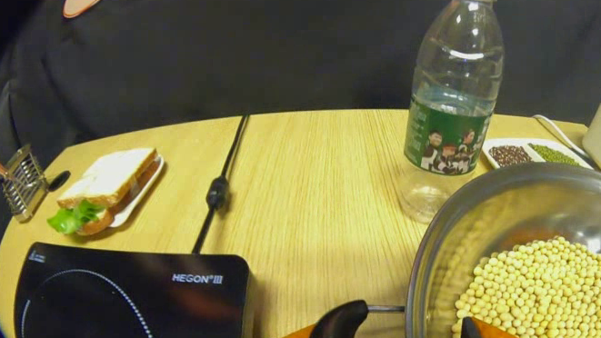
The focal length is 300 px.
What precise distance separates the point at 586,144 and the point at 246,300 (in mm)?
495

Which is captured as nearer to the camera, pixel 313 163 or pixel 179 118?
pixel 313 163

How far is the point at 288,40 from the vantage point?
0.45 meters

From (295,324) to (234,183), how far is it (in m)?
0.18

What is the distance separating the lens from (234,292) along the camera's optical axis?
0.14m

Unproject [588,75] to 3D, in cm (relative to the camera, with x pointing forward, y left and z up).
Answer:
(28.1, -45.1, 20.6)

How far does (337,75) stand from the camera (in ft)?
1.57

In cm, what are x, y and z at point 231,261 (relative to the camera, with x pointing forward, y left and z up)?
(16.2, 4.4, -5.9)

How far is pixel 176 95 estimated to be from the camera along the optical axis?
0.53 metres

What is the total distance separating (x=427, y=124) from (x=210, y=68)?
1.434 feet

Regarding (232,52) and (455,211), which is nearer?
(455,211)

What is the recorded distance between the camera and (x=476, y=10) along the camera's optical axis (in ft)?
0.44

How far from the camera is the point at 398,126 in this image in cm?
38.6

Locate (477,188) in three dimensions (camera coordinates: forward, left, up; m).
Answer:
(0.146, -0.103, -0.012)

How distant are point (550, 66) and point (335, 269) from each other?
0.47m

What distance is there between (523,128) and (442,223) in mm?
382

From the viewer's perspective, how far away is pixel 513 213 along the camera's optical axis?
15.8 centimetres

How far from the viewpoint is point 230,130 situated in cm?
42.0

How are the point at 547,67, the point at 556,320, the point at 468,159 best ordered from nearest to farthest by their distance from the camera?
the point at 556,320
the point at 468,159
the point at 547,67

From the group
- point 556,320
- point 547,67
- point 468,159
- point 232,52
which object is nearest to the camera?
point 556,320

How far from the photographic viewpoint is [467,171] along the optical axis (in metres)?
0.19

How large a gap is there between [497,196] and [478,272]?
0.201ft
